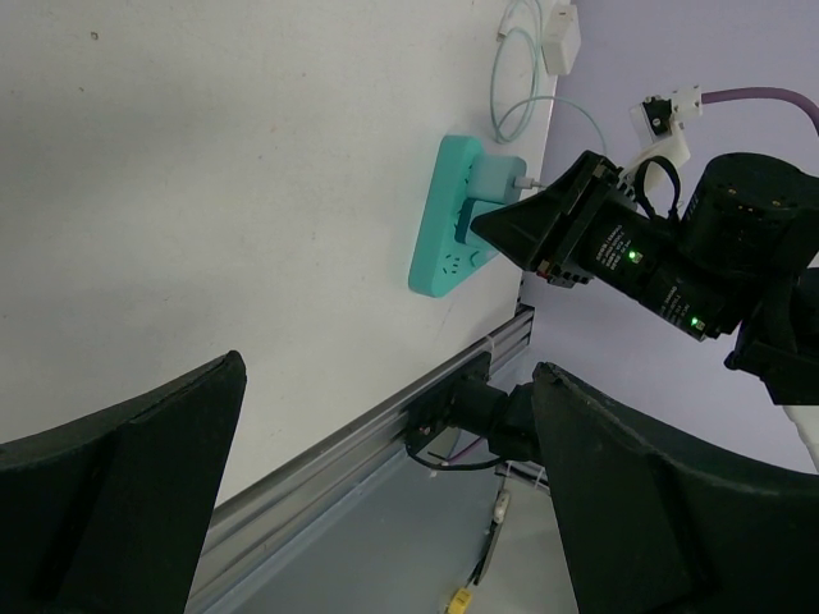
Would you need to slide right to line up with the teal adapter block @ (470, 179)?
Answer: Yes.
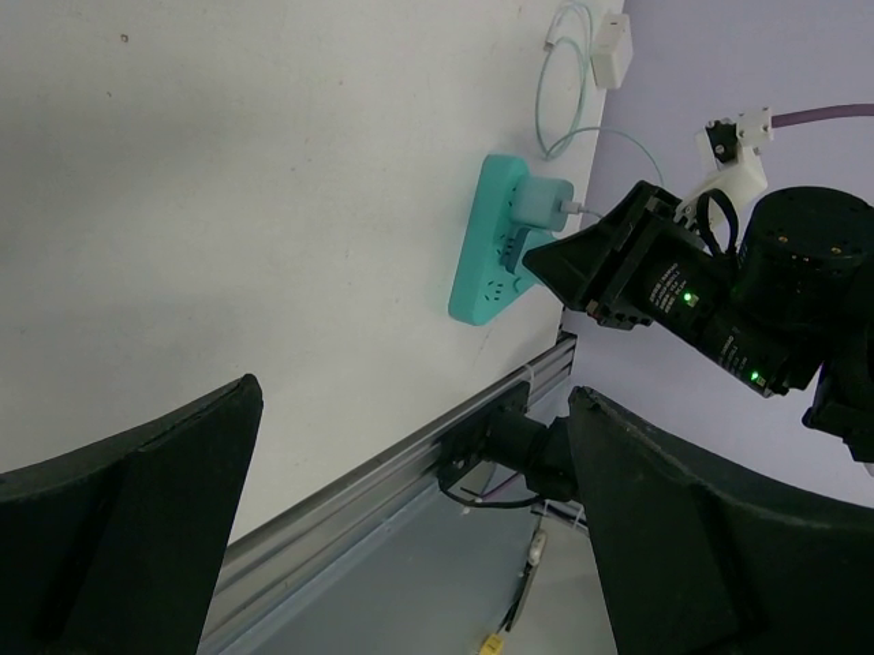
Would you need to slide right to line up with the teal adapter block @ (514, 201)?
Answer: Yes.
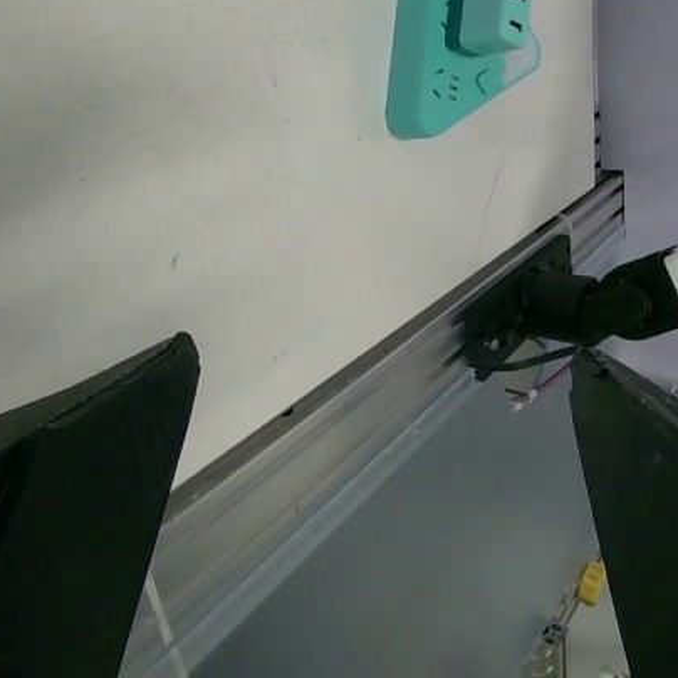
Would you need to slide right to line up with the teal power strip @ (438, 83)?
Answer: Yes.
